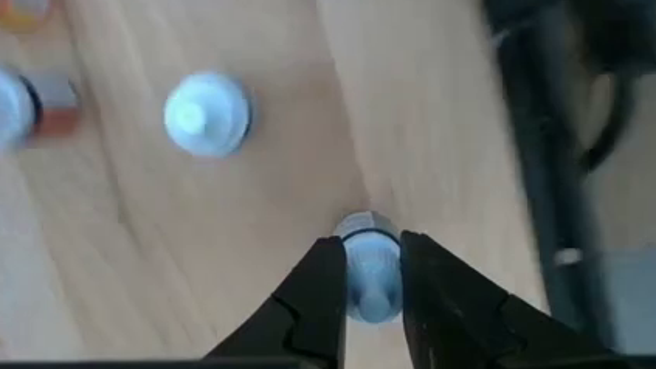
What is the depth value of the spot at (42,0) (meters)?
around 0.132 meters
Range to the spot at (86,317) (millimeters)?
around 151 millimeters
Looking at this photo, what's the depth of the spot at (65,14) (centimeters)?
around 13.7 centimeters
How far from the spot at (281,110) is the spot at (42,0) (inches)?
around 2.8 inches
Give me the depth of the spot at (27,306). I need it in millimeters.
around 150 millimeters
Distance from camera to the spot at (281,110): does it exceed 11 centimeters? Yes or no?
yes
